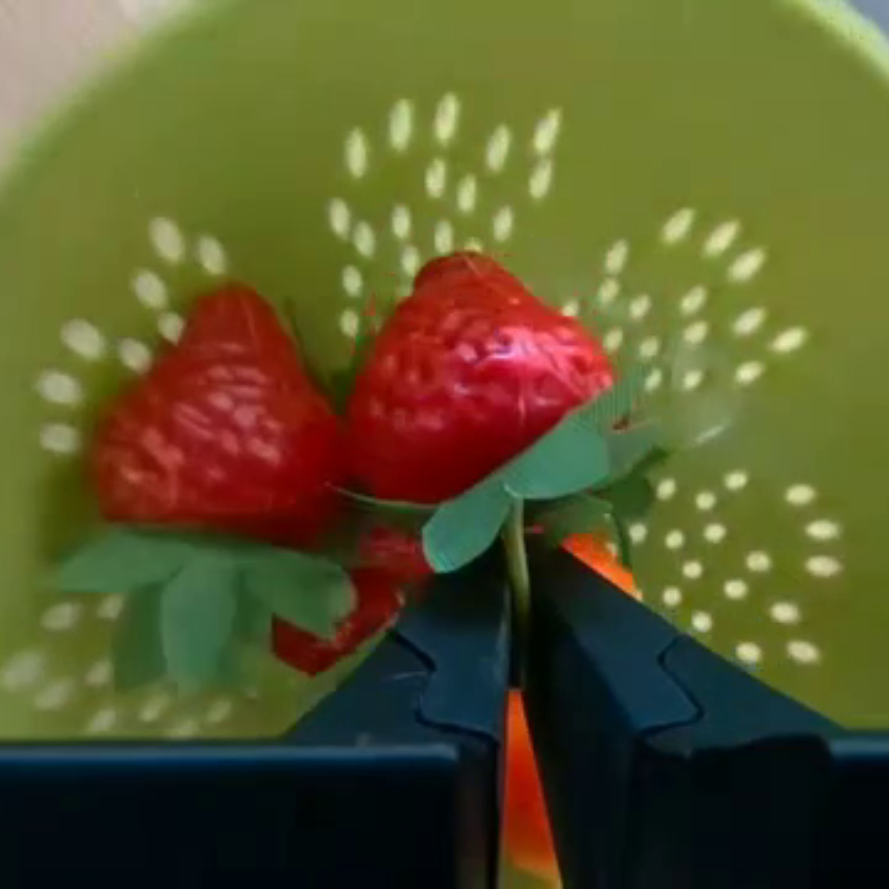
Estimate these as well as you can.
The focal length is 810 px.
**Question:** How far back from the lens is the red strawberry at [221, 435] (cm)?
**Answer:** 10 cm

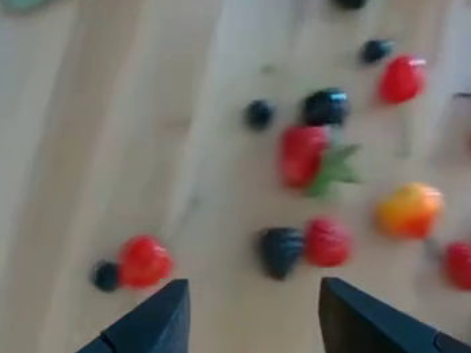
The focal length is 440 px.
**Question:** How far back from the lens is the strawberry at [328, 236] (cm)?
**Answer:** 22 cm

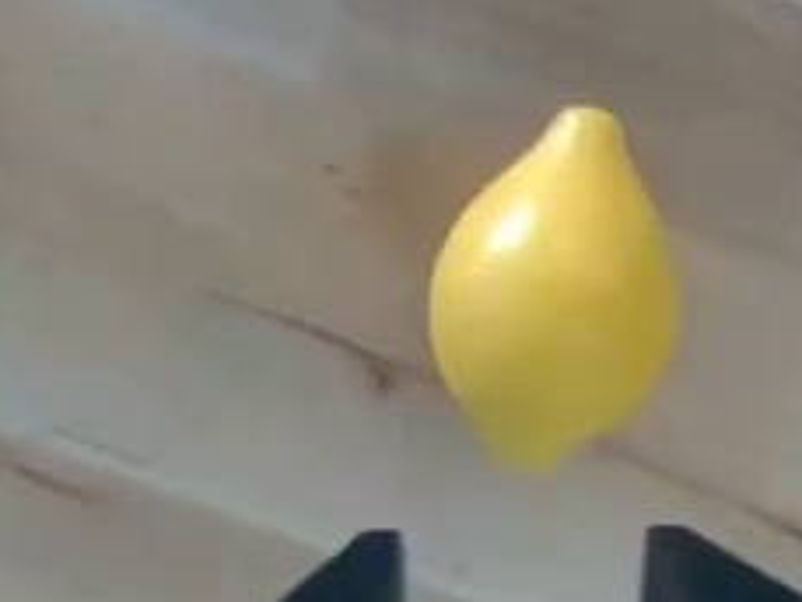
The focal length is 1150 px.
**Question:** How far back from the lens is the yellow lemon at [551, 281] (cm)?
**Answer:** 19 cm

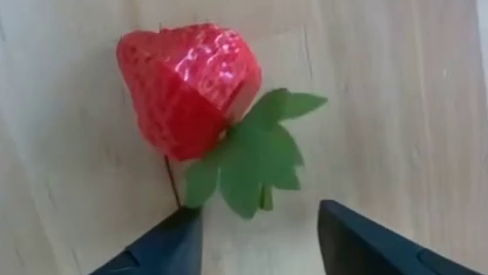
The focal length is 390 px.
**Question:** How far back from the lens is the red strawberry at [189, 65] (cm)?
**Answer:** 8 cm

